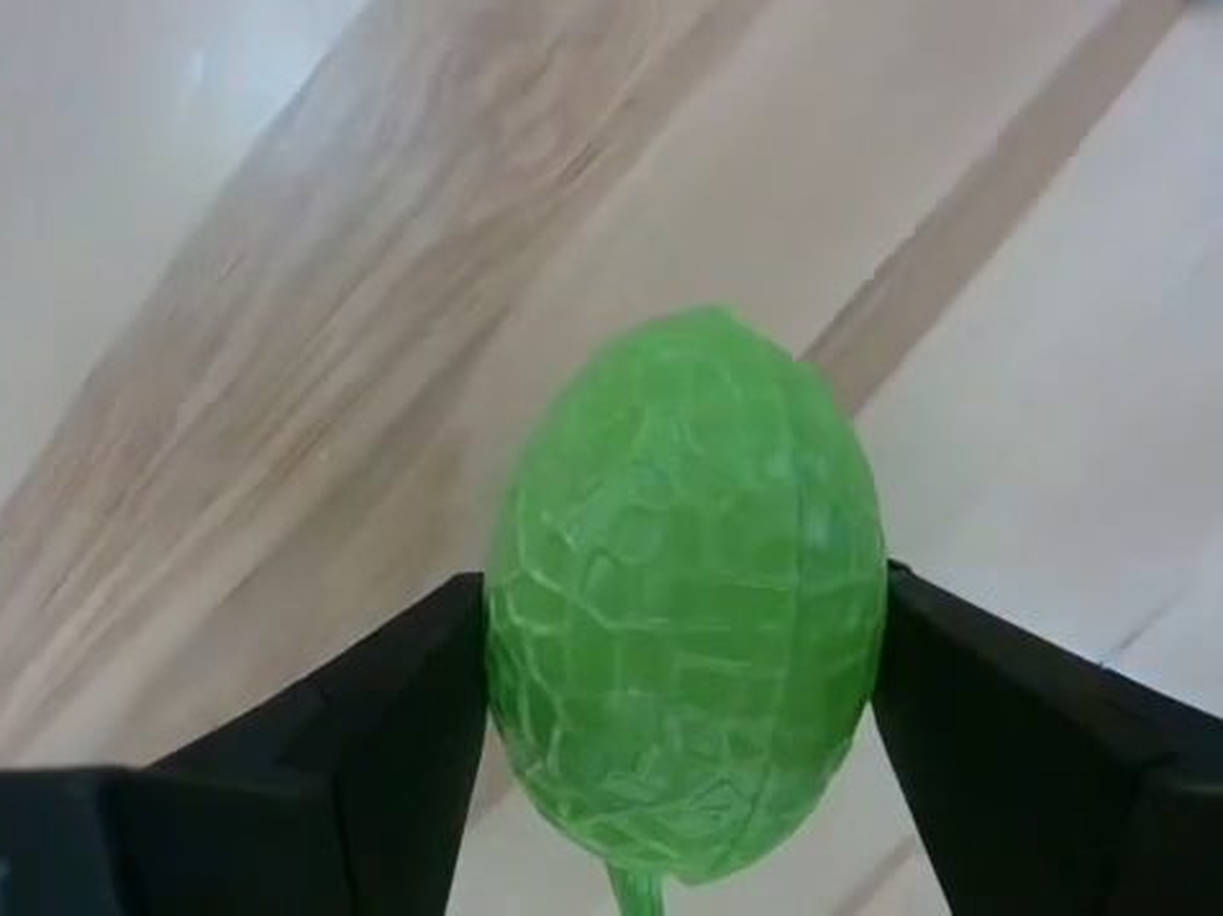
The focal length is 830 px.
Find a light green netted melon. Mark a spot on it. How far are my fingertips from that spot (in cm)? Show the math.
Where the fingertips would meet: pixel (672, 608), depth ≈ 11.0 cm
Light green netted melon: pixel (685, 573), depth ≈ 8.1 cm
Forward = object depth − fingertip depth = 8.1 − 11.0 = -2.9 cm
Right of the fingertips ≈ -0.1 cm
Down from the fingertips ≈ -0.8 cm
Distance = √(forward² + right² + down²) = √((-2.9)² + (-0.1)² + (-0.8)²) = 3.0 cm
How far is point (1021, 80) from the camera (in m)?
0.14
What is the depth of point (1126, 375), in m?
0.15
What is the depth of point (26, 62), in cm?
12.5
